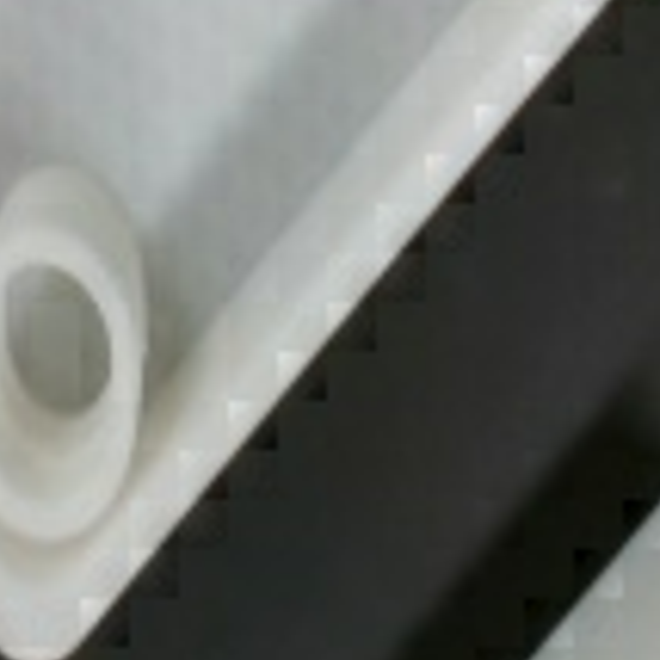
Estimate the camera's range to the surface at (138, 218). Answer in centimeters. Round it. 19 cm.
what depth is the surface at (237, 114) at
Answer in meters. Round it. 0.19 m.
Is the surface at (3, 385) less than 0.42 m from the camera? Yes.
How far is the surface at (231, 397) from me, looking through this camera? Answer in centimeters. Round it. 17 cm.
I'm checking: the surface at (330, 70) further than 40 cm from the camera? No.
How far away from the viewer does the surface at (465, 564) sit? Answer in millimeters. 214 mm.
